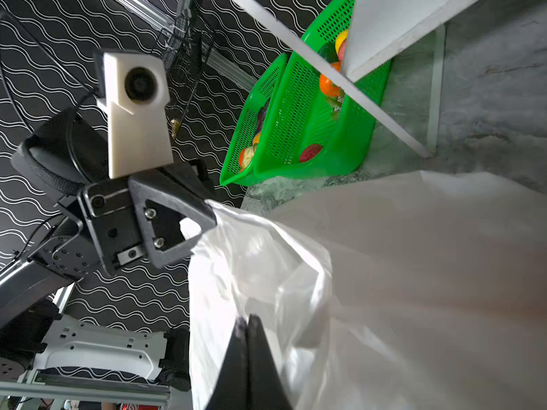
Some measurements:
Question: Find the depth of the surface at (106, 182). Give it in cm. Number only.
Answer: 14.3

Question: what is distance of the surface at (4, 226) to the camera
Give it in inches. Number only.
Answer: 19.8

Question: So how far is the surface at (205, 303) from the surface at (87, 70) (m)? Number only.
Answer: 0.796

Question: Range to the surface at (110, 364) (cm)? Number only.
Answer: 37.6

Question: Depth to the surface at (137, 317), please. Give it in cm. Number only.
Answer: 67.3

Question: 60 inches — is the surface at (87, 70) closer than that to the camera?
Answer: Yes

